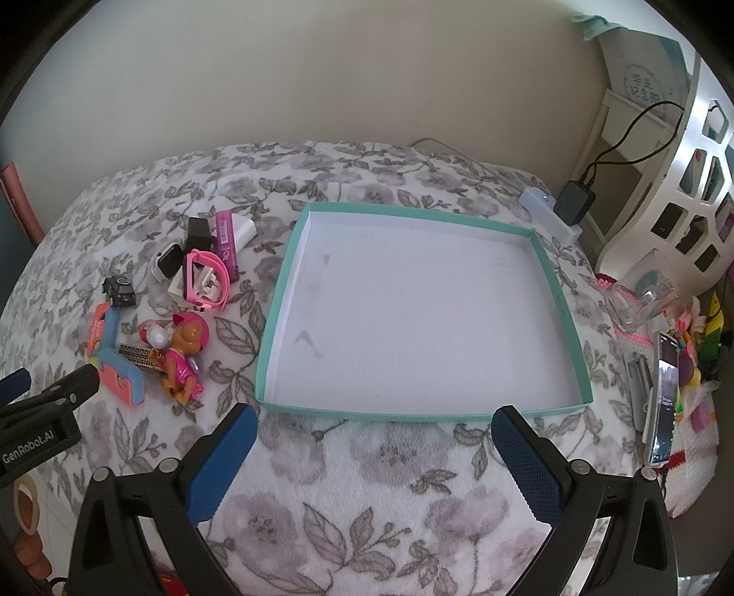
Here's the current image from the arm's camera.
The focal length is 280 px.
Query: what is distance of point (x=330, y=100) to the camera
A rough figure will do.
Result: Looks like 43 centimeters.
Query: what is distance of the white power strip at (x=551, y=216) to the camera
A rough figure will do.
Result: Looks like 36 centimeters.
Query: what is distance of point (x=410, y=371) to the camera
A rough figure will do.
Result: Looks like 24 centimeters.
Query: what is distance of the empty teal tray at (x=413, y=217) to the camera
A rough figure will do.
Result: Looks like 32 centimeters.
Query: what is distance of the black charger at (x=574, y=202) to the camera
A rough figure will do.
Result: Looks like 31 centimeters.
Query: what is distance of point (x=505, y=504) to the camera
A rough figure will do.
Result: Looks like 18 centimeters.
